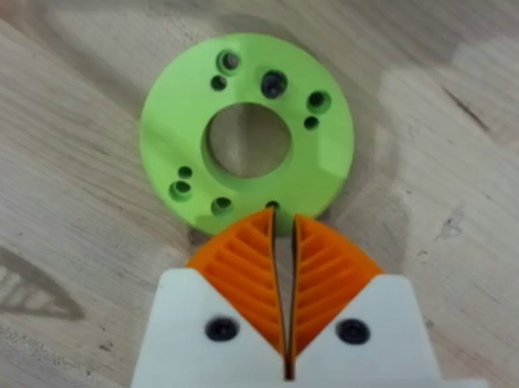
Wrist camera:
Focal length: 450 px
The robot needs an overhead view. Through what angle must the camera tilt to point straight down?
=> approximately 19 deg
